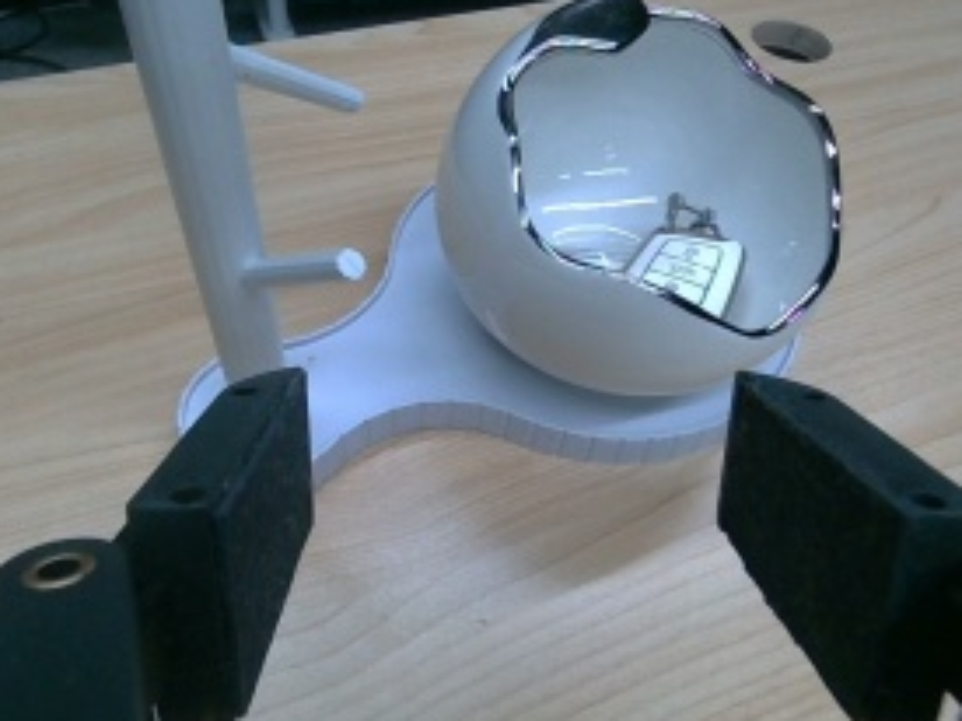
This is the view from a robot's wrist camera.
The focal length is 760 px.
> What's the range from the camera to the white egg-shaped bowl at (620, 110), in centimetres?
28.4 cm
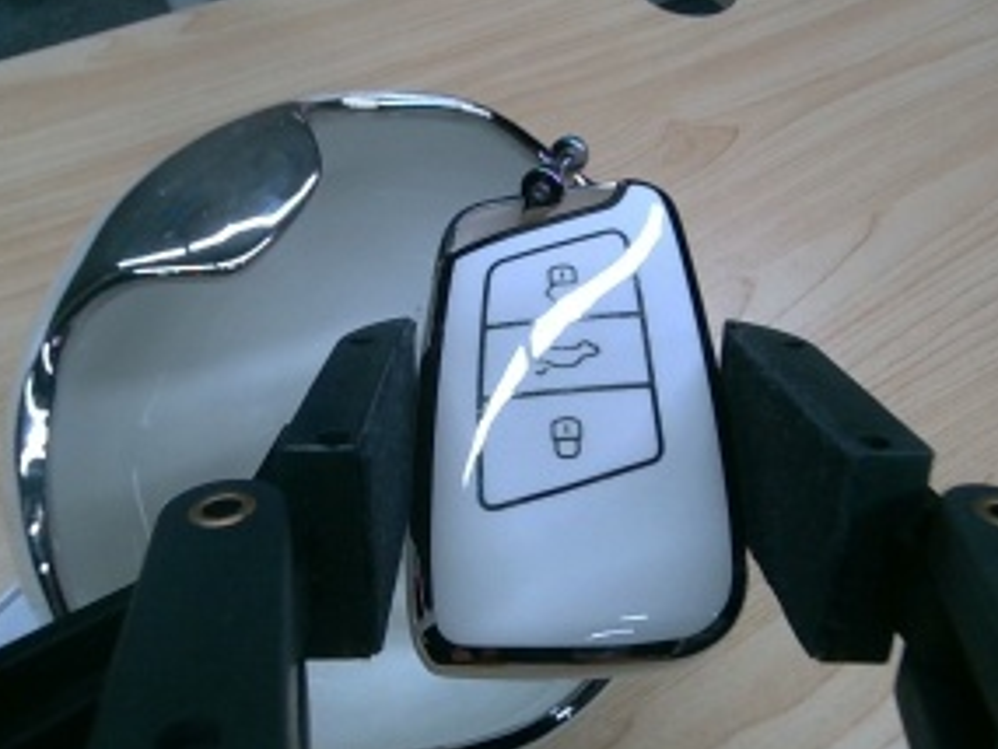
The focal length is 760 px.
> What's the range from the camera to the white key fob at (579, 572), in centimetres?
8.7 cm
